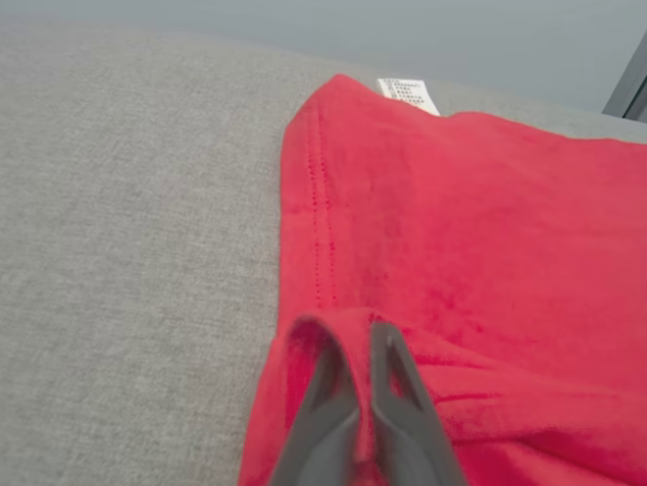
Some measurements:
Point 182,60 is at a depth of 27.0 centimetres.
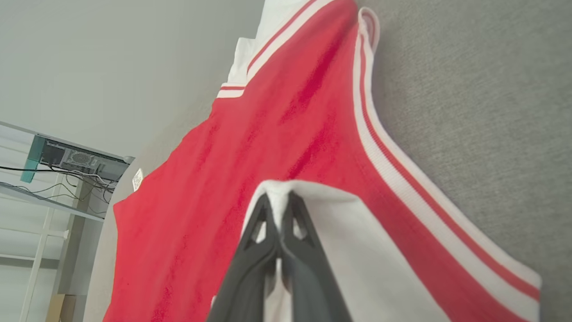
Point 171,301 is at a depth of 25.2 centimetres.
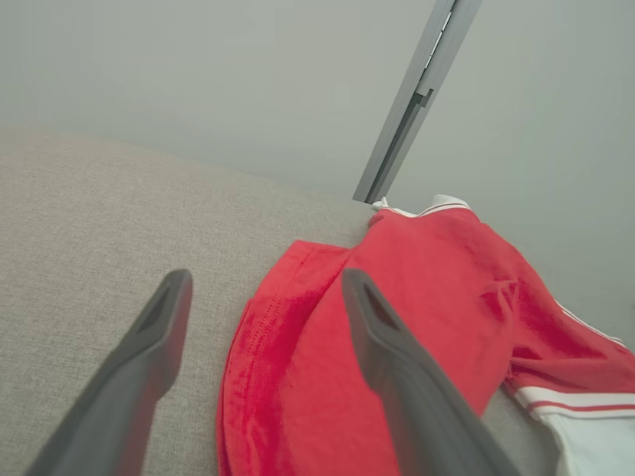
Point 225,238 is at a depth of 31.0 centimetres.
